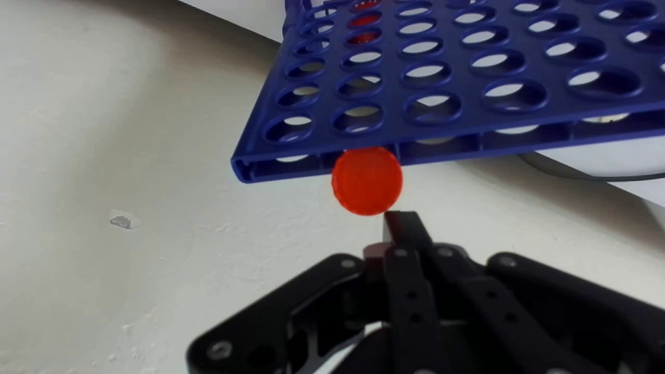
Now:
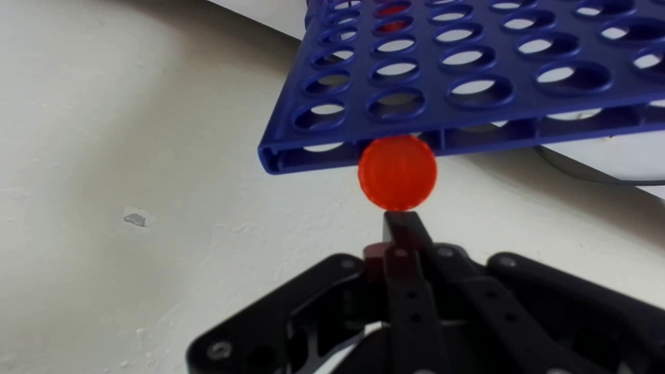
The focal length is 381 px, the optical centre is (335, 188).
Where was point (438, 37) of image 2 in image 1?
[404, 50]
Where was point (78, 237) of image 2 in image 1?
[66, 240]
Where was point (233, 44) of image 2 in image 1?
[218, 46]
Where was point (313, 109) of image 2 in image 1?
[285, 120]
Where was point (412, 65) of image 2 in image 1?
[377, 79]
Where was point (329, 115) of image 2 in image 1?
[301, 125]
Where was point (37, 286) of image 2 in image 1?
[28, 287]
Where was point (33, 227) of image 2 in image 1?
[23, 231]
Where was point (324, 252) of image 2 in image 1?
[303, 250]
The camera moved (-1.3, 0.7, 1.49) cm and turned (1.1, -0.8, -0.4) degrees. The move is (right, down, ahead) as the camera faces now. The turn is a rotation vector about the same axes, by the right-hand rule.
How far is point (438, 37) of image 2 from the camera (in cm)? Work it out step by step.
In image 1: (404, 50)
Lens distortion: small
Corrected for the turn = (404, 50) rotated by (-1.1, 0.8, 0.4) degrees = (410, 58)
Disparity in x = 410 - 438 = -28 px
Pixels from centre = 410 - 335 = 75 px
Depth = (focal length · move right - pixels from centre · move ahead) / disparity = (381 · (-1.3) - 75 · 1.49) / (-28) = (-495.3 - 111.75) / (-28) = -607.05 / (-28) = 21.7 cm
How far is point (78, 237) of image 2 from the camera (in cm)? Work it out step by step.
In image 1: (66, 240)
Lens distortion: small
Corrected for the turn = (66, 240) rotated by (-1.1, 0.8, 0.4) degrees = (73, 245)
Disparity in y = 245 - 237 = 8 px, too small to triangulate
Depth by eye ≈ 22.7 cm
